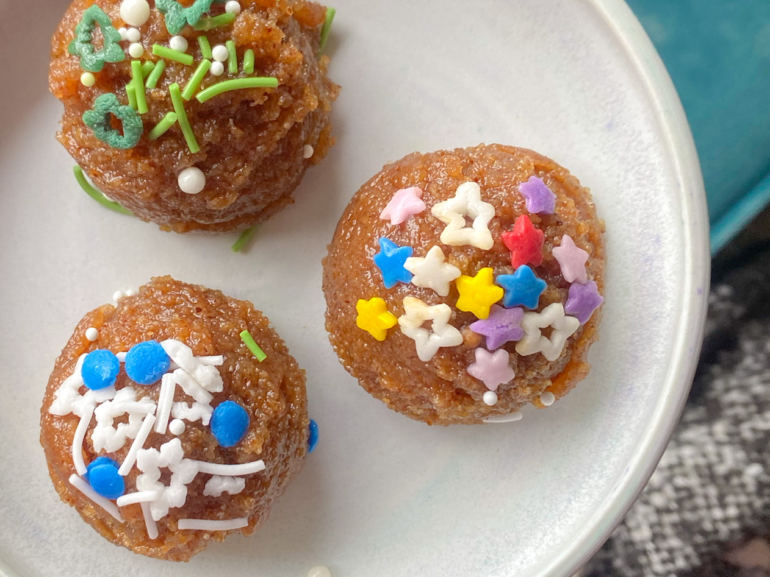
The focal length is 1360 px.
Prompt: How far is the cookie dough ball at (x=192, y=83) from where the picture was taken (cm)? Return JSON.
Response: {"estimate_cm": 25.0}

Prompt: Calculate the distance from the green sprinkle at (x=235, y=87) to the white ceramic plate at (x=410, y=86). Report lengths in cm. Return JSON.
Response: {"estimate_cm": 4.9}

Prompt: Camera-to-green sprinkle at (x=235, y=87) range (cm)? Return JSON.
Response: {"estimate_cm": 25.2}

